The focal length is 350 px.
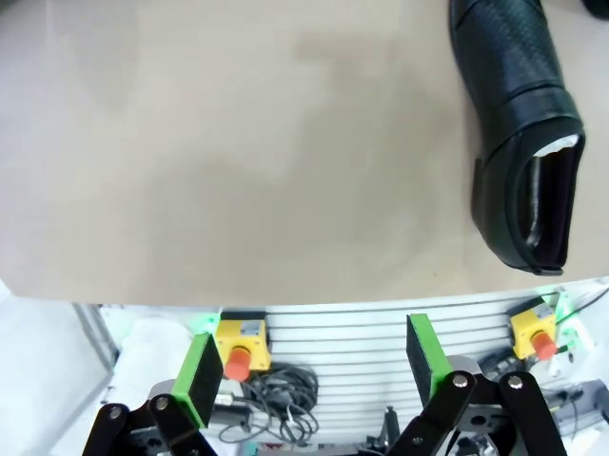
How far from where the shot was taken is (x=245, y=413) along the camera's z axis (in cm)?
60.5

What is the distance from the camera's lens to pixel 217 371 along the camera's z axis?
0.130 meters

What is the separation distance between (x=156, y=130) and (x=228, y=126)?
0.067 m

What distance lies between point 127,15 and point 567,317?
763 millimetres

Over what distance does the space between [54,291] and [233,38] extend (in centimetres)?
37.9

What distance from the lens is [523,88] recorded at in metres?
0.177

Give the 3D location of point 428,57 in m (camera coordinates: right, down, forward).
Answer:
(0.098, -0.141, 0.239)

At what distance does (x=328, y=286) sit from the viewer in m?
0.339

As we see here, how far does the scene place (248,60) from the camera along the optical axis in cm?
24.8

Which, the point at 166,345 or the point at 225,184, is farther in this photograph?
the point at 166,345

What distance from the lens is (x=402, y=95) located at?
255 millimetres

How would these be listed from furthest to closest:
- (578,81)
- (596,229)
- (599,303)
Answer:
(599,303)
(596,229)
(578,81)

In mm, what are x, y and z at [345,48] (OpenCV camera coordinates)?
(31, -144, 241)

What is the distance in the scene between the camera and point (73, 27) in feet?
0.748

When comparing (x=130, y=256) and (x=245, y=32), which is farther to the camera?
(x=130, y=256)

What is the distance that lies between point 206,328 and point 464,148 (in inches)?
17.93

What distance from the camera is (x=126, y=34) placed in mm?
236

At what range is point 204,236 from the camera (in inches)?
12.58

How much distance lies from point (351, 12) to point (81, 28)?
0.244 meters

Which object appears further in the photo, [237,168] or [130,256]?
[130,256]

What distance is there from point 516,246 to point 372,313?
0.331 meters

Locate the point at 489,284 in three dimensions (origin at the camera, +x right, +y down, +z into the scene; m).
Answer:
(0.197, 0.055, 0.332)

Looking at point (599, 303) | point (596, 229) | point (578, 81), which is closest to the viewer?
point (578, 81)
